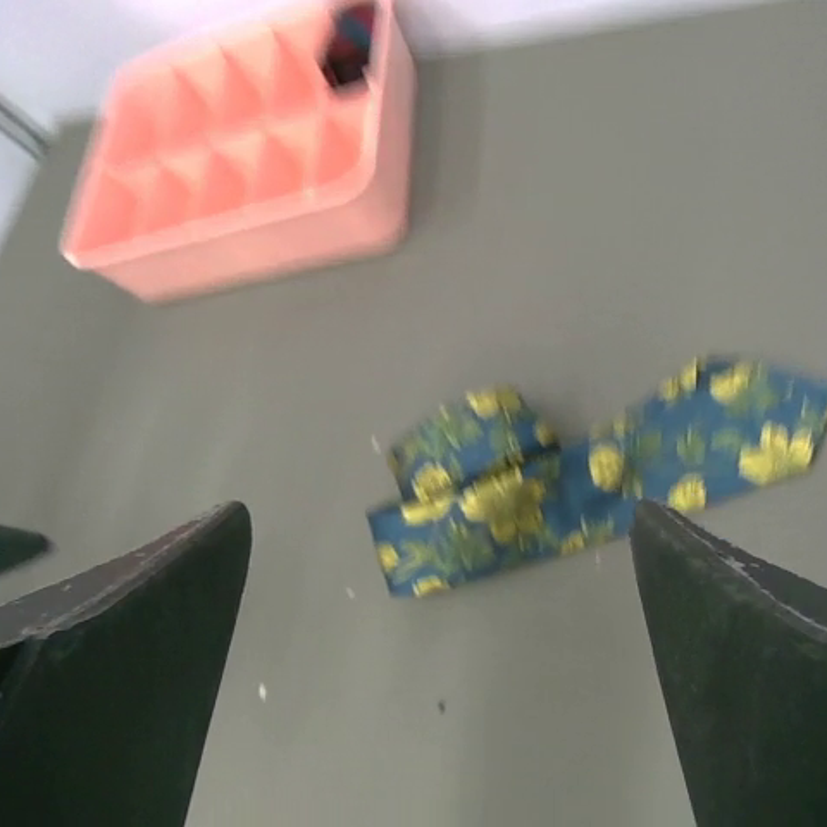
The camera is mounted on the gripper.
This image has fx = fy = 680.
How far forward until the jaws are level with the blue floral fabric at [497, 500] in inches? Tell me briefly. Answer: 5.5 in in the pointing direction.
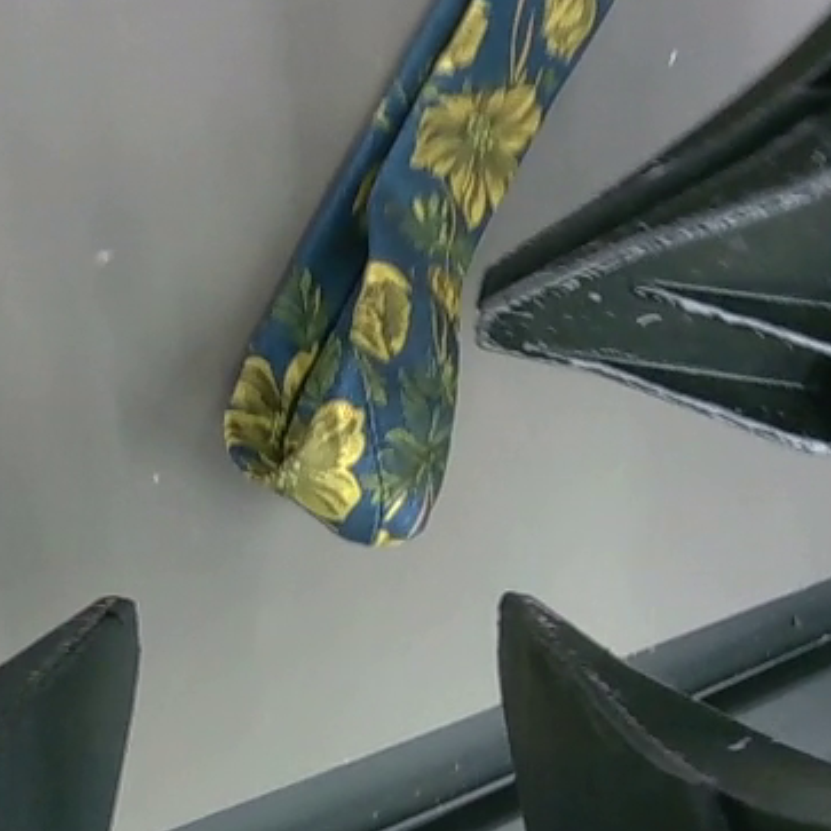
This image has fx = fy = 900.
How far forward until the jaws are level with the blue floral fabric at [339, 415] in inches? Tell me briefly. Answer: 1.9 in in the pointing direction.
